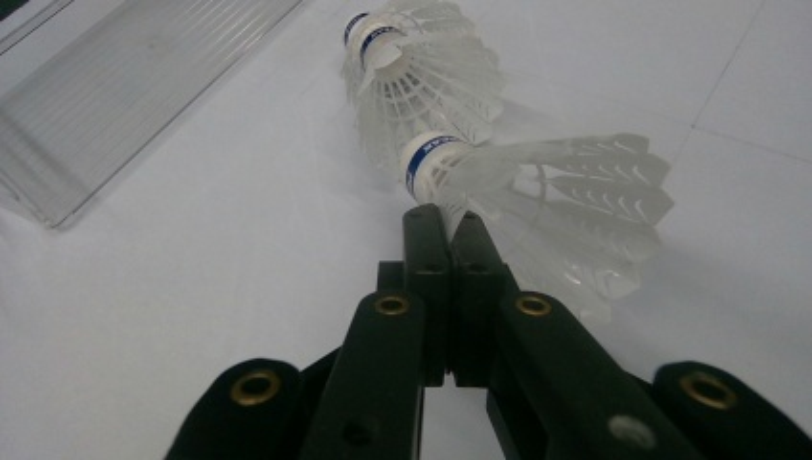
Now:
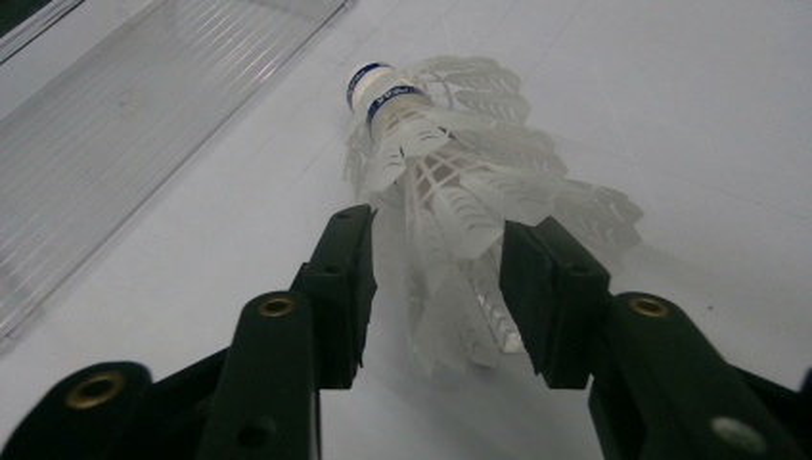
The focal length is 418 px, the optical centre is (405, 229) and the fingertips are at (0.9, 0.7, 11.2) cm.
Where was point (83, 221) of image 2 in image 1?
[124, 133]
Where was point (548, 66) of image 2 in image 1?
[494, 12]
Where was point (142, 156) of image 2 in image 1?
[171, 85]
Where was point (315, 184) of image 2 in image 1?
[312, 102]
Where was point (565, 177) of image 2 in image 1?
[499, 91]
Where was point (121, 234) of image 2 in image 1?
[157, 142]
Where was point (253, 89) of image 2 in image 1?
[261, 34]
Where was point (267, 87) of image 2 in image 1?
[273, 32]
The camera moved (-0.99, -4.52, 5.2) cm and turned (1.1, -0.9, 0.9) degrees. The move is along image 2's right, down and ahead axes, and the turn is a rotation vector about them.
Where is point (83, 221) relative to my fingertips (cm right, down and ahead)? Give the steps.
Same point in image 1: (124, 133)
Lens distortion: small
Without the rotation = (124, 133) rotated by (-1.1, 0.9, -0.9) degrees = (133, 147)
Shift in y = 147 - 221 = -74 px
Pixels from centre = 147 - 229 = -82 px
Depth = (focal length · move down - pixels from centre · move ahead) / shift = (418 · (-4.52) - (-82) · 5.2) / (-74) = (-1889.36 - (-426.4)) / (-74) = -1462.96 / (-74) = 19.8 cm
Right of the camera = (x - centre x) · depth / focal length = (83 - 405) · 19.8 / 418 = -15.3 cm
Down from the camera = (y - centre y) · depth / focal length = (221 - 229) · 19.8 / 418 = -0.4 cm
From the fingertips = (right, down, depth) - fingertips = (-15.3, -0.4, 19.8) - (0.9, 0.7, 11.2) = (-16.2, -1.1, 8.6) cm
Between the fingers? no
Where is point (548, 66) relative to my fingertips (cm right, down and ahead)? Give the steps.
Same point in image 1: (494, 12)
Lens distortion: small
Without the rotation = (494, 12) rotated by (-1.1, 0.9, -0.9) degrees = (497, 20)
Shift in x = 497 - 548 = -51 px
Pixels from centre = 497 - 405 = 92 px
Depth = (focal length · move right - pixels from centre · move ahead) / shift = (418 · (-0.99) - 92 · 5.2) / (-51) = (-413.82 - 478.4) / (-51) = -892.22 / (-51) = 17.5 cm
Right of the camera = (x - centre x) · depth / focal length = (548 - 405) · 17.5 / 418 = 6.0 cm
Down from the camera = (y - centre y) · depth / focal length = (66 - 229) · 17.5 / 418 = -6.8 cm
From the fingertips = (right, down, depth) - fingertips = (6.0, -6.8, 17.5) - (0.9, 0.7, 11.2) = (5.1, -7.5, 6.3) cm
Between the fingers? no
